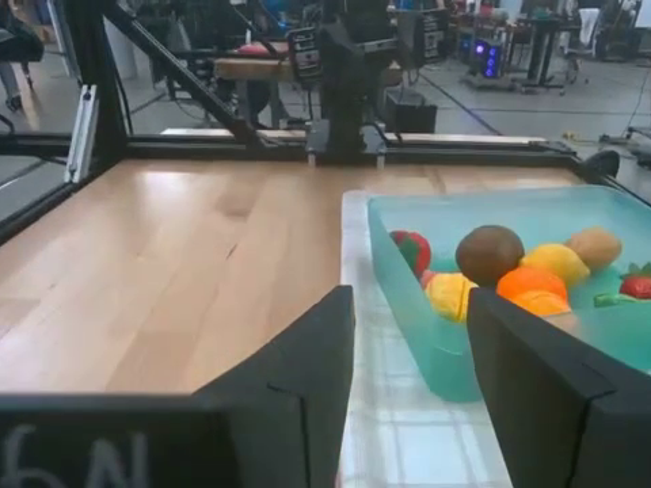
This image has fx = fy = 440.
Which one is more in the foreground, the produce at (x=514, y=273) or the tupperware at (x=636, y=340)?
The tupperware is nearer the lens.
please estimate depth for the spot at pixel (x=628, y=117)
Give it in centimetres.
It's about 387.6 cm away.
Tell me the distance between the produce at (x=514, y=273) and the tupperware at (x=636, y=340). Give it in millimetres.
They're about 96 mm apart.
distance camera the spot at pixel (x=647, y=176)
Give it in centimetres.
The spot at pixel (x=647, y=176) sits about 294.3 cm away.
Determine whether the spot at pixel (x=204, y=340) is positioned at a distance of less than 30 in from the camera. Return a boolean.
true
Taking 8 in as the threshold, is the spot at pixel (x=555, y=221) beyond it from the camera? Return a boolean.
true
